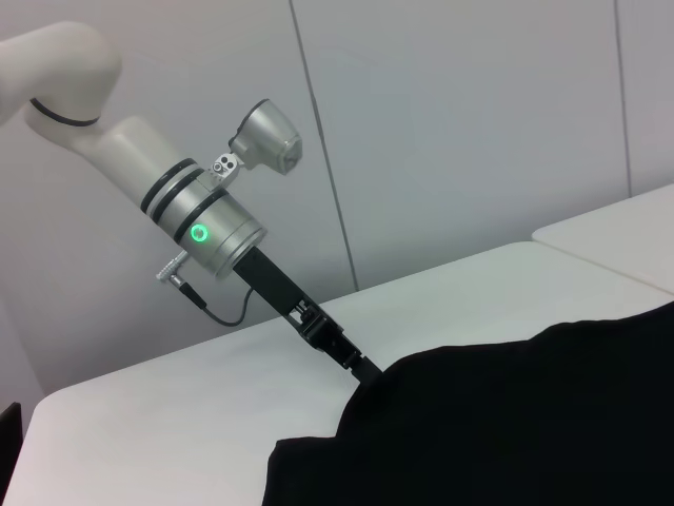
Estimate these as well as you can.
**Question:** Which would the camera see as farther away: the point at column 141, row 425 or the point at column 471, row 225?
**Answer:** the point at column 471, row 225

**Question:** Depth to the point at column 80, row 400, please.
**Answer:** 25.9 in

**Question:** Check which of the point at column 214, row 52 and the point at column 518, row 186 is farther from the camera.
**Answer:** the point at column 518, row 186

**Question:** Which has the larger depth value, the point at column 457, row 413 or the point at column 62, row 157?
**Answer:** the point at column 62, row 157

